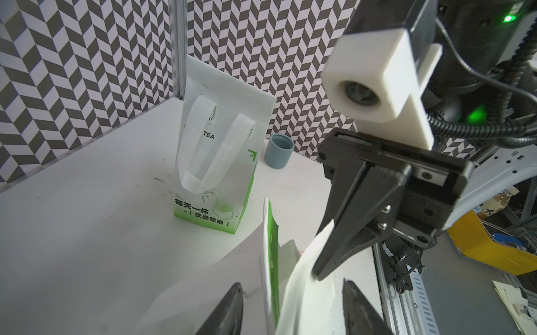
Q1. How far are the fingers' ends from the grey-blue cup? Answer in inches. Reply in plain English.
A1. Close to 17.6 inches.

